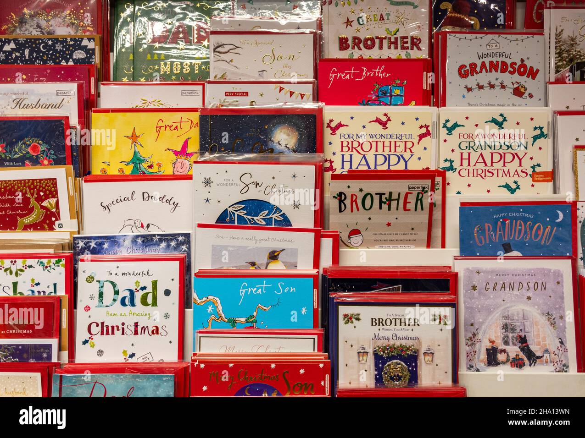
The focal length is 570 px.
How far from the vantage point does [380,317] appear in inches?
82.4

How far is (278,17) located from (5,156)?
142 centimetres

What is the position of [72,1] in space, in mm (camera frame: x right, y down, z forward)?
(-1076, -1068, 2805)

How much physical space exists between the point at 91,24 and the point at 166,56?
1.27 feet

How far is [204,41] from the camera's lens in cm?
285

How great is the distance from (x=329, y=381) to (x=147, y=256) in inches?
34.0

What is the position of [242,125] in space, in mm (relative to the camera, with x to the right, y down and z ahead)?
(-214, -402, 2450)

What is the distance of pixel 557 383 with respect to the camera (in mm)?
2100

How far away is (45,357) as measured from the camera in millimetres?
2193

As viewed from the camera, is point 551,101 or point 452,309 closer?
point 452,309

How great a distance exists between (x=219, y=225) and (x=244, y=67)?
82 cm

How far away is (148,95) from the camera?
263 centimetres

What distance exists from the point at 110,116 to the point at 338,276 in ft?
4.09

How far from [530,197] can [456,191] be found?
297mm

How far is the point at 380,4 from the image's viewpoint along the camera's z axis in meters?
2.73

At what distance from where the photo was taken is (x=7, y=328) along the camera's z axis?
219 centimetres

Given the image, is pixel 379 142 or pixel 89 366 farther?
pixel 379 142

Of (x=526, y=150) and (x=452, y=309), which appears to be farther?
(x=526, y=150)

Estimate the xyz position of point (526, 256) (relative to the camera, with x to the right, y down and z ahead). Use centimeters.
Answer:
(92, 15, 224)

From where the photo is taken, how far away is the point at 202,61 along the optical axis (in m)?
2.82

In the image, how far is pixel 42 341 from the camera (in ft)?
7.21
